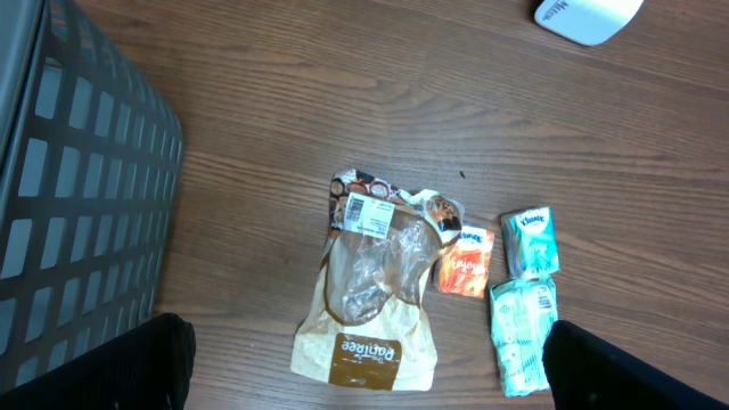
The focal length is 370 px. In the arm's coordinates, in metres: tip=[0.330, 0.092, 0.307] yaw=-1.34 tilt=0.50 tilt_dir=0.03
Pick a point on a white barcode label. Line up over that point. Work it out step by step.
White barcode label: at (368, 214)
Where the gripper would land: (335, 248)
Gap right in the image ~ 0.034 m
Gap up in the image ~ 0.035 m
Image right, in the arm's axes = (cos(yaw), sin(yaw)) = (cos(-1.34), sin(-1.34)) = (0.229, -0.973)
Image up, in the arm's axes = (-sin(yaw), cos(yaw)) = (0.973, 0.229)
Move = gap right * image right + gap up * image up = 0.034 * (0.229, -0.973) + 0.035 * (0.973, 0.229) = (0.042, -0.025) m
New position = tip + move = (0.330, 0.092) + (0.042, -0.025) = (0.372, 0.067) m
Distance to move = sqrt(0.042**2 + (-0.025)**2) = 0.049 m
Lined up before moving (within 0.02 m)? 0.049 >= 0.02, so no
